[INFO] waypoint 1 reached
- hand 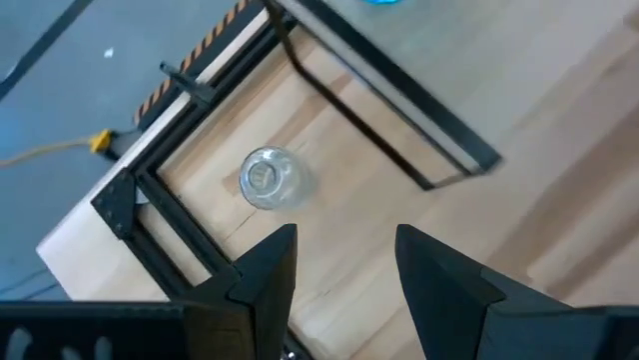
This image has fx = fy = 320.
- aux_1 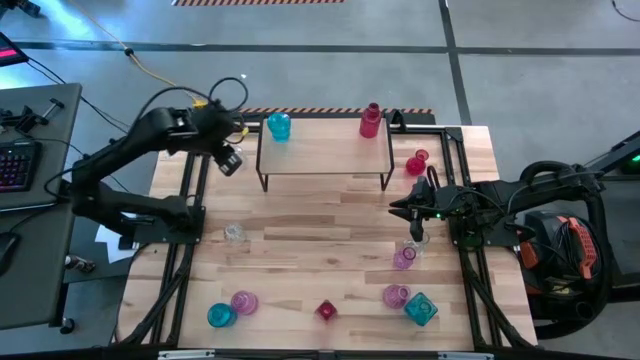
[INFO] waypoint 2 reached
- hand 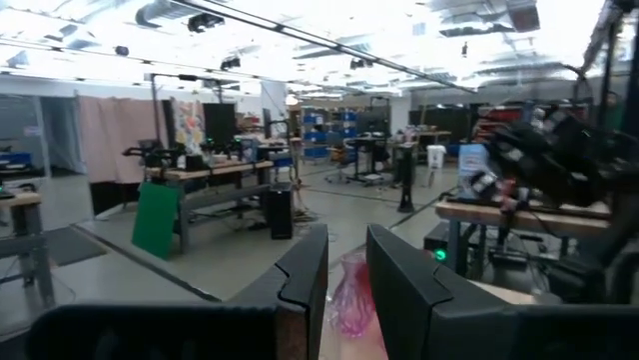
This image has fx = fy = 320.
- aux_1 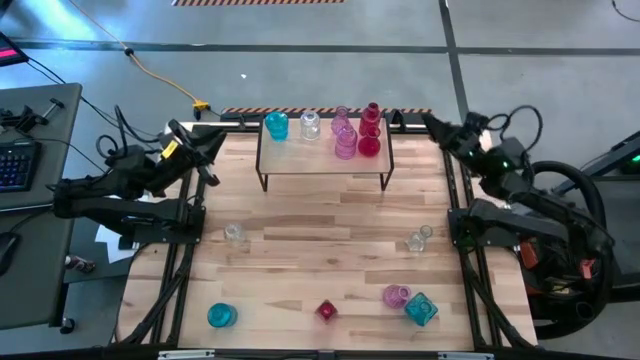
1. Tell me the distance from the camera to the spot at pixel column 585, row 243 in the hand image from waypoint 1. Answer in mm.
About 314 millimeters
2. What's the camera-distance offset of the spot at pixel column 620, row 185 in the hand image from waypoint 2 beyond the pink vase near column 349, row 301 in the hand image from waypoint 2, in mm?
About 164 millimeters
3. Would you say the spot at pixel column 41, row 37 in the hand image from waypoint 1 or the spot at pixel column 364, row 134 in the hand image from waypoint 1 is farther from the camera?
The spot at pixel column 41, row 37 in the hand image from waypoint 1
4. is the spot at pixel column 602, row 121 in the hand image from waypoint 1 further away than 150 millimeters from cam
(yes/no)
Yes
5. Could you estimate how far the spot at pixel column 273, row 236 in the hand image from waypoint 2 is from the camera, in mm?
About 3857 millimeters
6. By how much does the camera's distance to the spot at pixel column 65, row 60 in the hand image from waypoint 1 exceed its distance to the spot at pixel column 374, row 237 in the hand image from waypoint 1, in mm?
About 1070 millimeters
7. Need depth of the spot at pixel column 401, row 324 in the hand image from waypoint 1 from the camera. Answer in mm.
About 334 millimeters
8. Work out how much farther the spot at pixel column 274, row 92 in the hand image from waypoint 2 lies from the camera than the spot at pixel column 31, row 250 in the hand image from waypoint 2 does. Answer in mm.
About 3506 millimeters
